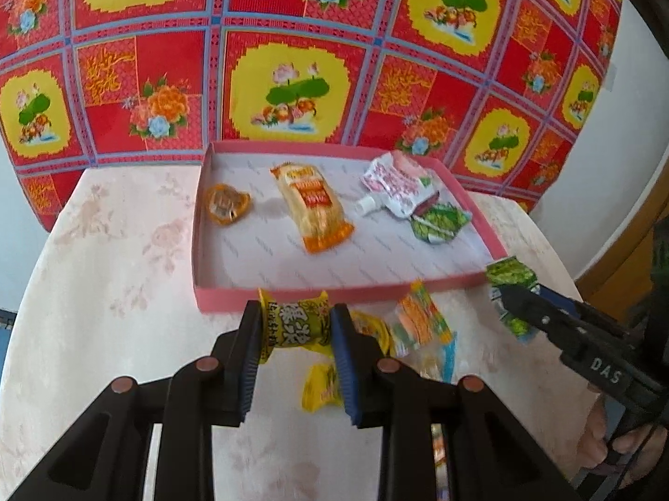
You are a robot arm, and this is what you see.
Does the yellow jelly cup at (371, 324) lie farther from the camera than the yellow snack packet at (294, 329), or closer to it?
farther
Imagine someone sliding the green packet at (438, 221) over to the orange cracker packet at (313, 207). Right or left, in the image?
left
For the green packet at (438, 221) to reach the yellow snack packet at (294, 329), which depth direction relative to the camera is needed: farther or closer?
closer
